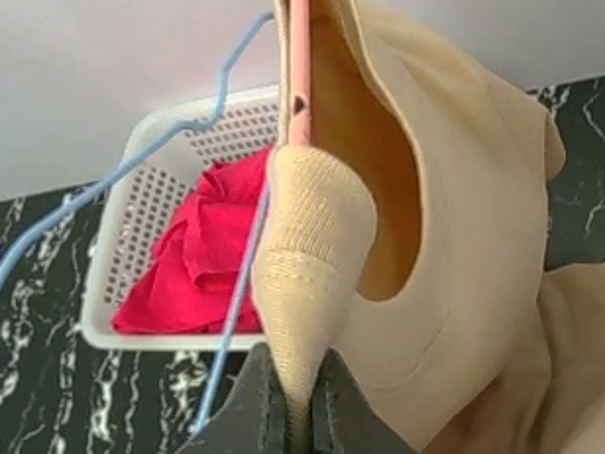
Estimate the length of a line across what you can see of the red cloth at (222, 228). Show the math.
True size: about 20.6 cm
Endpoints: (162, 332), (268, 151)
Size in pixels = sqrt((268 - 162)^2 + (332 - 151)^2) = 210 px
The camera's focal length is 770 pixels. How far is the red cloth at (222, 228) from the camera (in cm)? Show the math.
Distance = focal length * true size / size in pixels = 770 * 20.6 / 210 = 75.5 cm
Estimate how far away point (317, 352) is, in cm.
12.6
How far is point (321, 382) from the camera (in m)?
0.12
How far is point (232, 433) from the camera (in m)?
0.10
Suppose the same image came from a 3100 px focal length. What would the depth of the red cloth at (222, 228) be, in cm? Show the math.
Distance = focal length * true size / size in pixels = 3100 * 20.6 / 210 = 304.1 cm
